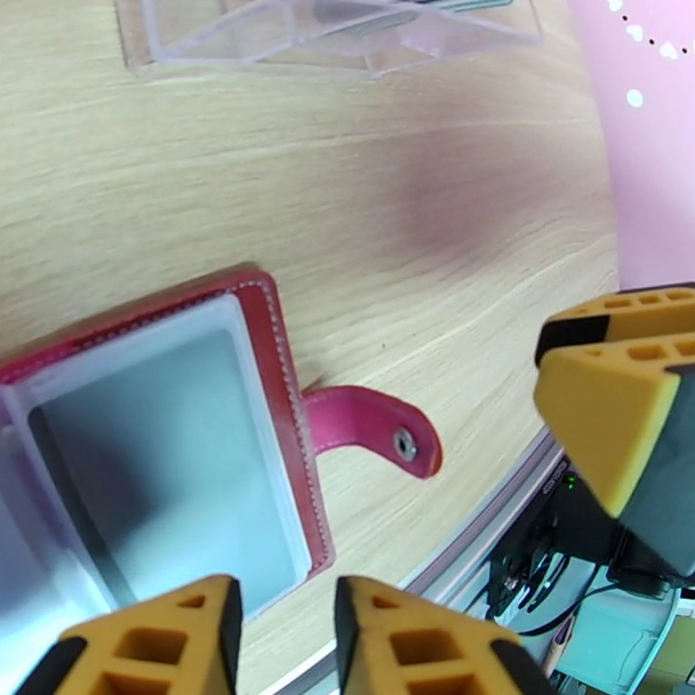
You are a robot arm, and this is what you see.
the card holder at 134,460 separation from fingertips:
4.8 centimetres
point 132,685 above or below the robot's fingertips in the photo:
below
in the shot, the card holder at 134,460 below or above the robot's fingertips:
above
